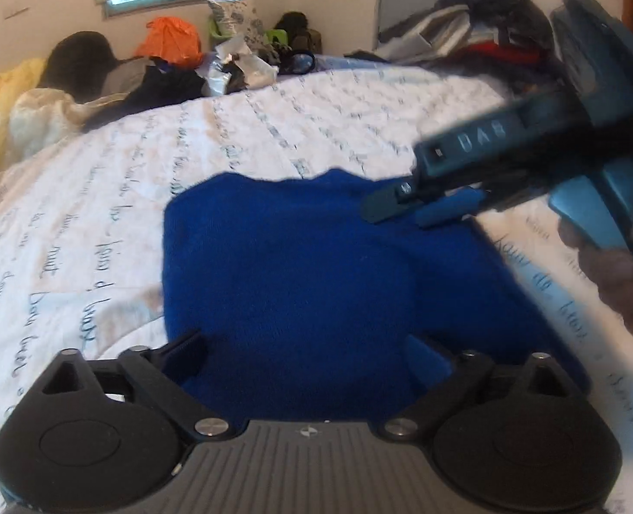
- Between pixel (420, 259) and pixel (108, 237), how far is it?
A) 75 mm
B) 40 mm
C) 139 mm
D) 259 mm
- D
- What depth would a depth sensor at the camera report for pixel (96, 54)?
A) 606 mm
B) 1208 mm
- A
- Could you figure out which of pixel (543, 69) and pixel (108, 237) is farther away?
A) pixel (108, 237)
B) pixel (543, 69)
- B
